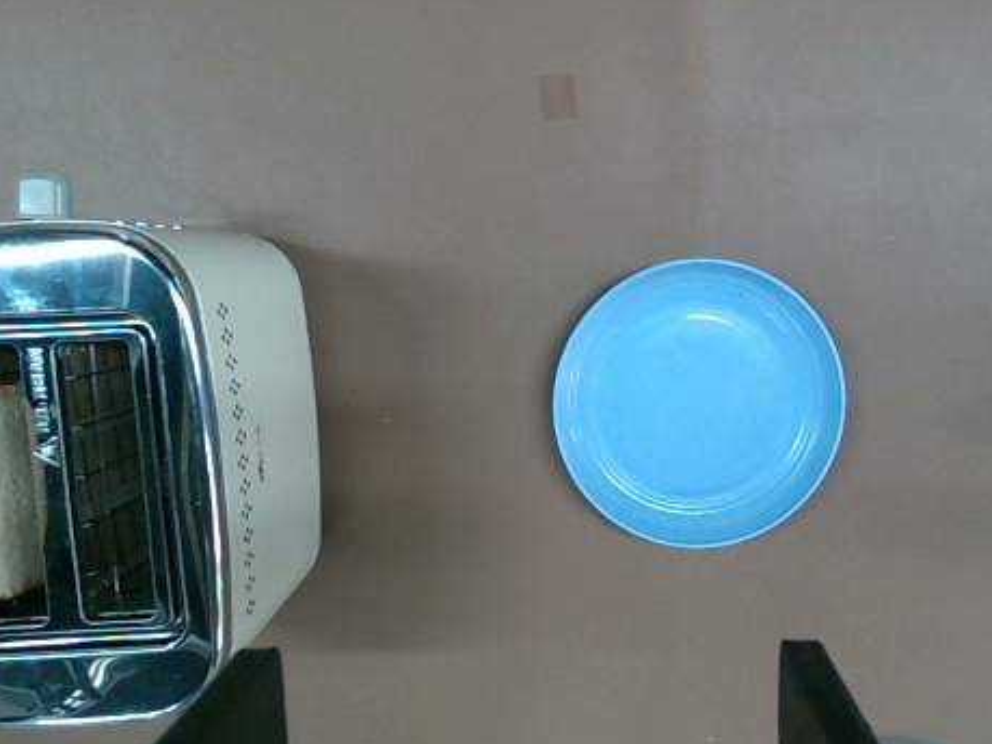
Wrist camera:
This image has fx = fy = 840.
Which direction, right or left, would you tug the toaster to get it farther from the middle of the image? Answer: Left.
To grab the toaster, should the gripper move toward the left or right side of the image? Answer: Left.
